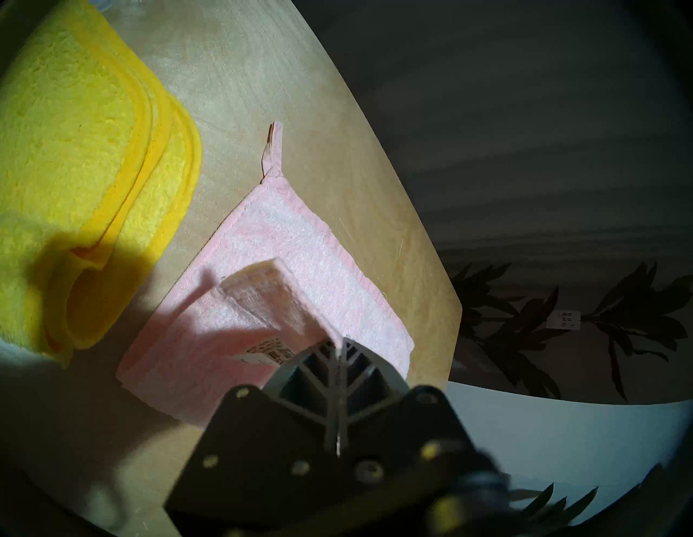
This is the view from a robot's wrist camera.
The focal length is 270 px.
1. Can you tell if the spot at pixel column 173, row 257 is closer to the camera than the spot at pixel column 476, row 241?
yes
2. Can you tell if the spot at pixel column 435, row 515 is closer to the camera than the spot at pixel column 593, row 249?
yes
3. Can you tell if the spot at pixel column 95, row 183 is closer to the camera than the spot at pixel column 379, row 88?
yes
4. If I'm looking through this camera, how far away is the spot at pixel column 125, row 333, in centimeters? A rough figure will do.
14 centimetres
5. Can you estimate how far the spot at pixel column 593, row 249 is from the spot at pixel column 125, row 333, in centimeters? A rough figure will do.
134 centimetres
